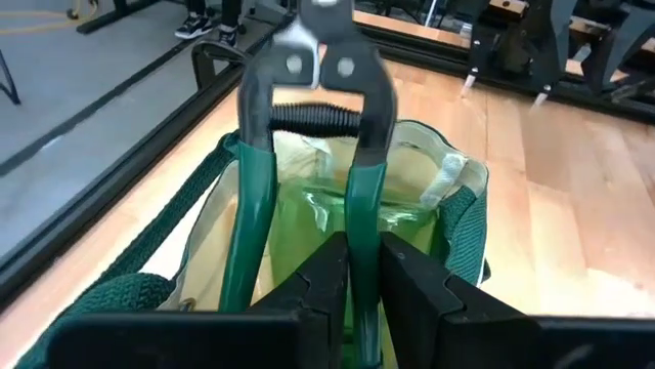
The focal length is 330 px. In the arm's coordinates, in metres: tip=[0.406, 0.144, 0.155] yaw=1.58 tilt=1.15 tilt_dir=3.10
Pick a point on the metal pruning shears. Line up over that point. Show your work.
Metal pruning shears: pixel (306, 113)
Going straight down, the gripper lands at: (361, 245)
Offset right in the picture ≈ -0.021 m
Offset up in the picture ≈ 0.028 m
Picture right, in the arm's axes = (cos(yaw), sin(yaw)) = (cos(1.58), sin(1.58)) = (-0.009, 1.000)
Picture up, in the arm's axes = (-sin(yaw), cos(yaw)) = (-1.000, -0.009)
Move = offset right × picture right + offset up × picture up = -0.021 × (-0.009, 1.000) + 0.028 × (-1.000, -0.009) = (-0.028, -0.021) m
Target = tip + move = (0.406, 0.144) + (-0.028, -0.021) = (0.378, 0.123) m
Length of the move = √((-0.028)² + (-0.021)²) = 0.035 m
Lined up before the move (within 0.02 m)? 0.035 ≥ 0.02, so no
